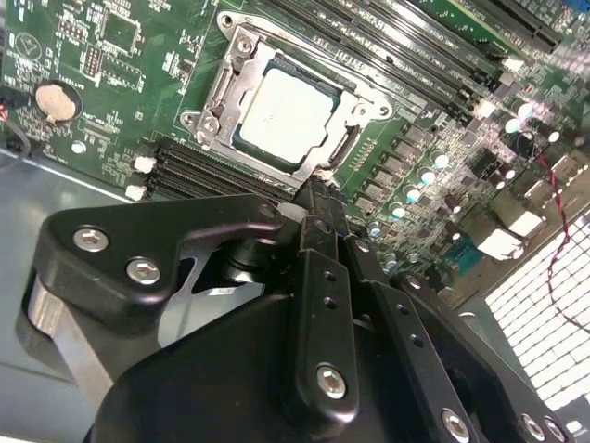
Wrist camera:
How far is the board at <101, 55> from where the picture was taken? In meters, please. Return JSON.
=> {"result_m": 0.186}
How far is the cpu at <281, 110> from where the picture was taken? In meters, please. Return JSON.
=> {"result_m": 0.195}
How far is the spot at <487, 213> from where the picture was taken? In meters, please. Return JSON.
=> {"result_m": 0.231}
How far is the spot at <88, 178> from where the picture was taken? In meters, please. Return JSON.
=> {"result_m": 0.224}
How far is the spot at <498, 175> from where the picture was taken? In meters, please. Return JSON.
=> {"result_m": 0.220}
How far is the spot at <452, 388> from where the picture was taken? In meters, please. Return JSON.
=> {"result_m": 0.073}
